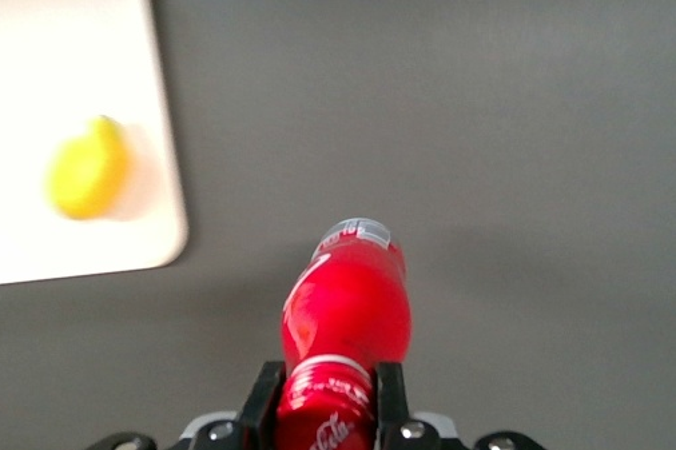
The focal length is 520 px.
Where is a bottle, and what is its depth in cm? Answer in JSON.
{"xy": [346, 317], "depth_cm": 16.4}
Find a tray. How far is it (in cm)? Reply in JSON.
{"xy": [43, 120], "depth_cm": 42.5}
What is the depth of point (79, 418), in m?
0.458
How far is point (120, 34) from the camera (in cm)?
41.4
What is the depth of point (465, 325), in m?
0.434
